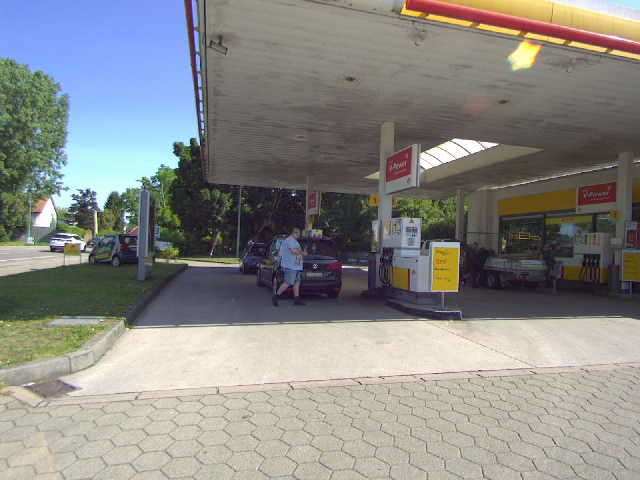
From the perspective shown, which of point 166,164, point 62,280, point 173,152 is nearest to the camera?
point 62,280

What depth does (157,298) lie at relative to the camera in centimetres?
915

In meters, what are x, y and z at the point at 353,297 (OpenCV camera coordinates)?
(0.86, 1.44, 10.32)

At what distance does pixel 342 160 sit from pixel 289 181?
21.8 feet

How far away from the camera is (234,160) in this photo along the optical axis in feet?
57.7

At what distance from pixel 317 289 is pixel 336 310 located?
176 centimetres

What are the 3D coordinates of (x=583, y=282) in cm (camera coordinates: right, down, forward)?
(951, 146, 1459)

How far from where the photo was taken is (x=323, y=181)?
885 inches

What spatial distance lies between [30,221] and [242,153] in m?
75.1

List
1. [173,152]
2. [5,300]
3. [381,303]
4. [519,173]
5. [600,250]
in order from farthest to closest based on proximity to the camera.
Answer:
[173,152] > [519,173] > [600,250] > [381,303] > [5,300]

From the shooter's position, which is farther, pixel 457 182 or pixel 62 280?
pixel 457 182

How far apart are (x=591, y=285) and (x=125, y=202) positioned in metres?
52.6

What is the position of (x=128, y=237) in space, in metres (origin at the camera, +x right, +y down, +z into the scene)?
(-9.02, -0.13, 18.22)

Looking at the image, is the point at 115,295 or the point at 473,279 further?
the point at 473,279

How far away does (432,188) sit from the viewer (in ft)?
77.0

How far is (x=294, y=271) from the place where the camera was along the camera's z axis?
928 cm

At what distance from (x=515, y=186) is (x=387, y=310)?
47.9ft

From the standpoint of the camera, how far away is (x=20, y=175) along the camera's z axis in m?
54.0

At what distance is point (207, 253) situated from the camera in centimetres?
3746

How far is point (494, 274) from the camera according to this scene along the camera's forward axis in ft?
47.6

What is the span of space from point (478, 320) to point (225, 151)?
11715mm

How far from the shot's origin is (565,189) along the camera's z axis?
17.1 m

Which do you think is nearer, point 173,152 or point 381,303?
point 381,303
